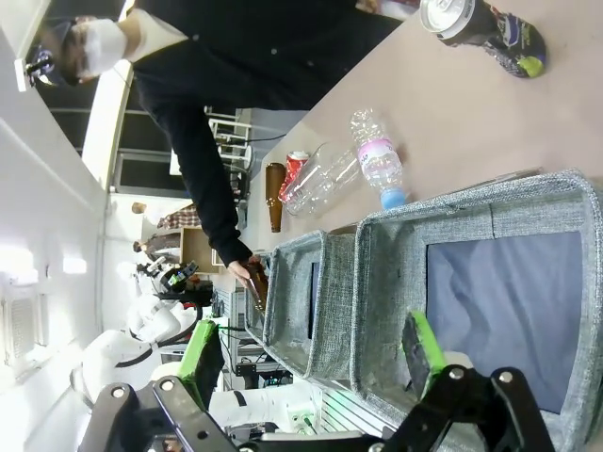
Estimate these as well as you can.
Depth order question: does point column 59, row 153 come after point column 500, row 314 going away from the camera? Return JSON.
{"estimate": true}
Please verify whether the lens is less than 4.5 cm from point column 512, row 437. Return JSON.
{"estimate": false}
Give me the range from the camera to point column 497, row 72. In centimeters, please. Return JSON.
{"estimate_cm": 30.1}
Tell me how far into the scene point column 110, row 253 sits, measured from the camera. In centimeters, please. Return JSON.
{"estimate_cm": 497.2}
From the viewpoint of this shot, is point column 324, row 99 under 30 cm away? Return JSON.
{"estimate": false}
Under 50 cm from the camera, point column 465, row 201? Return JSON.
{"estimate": true}
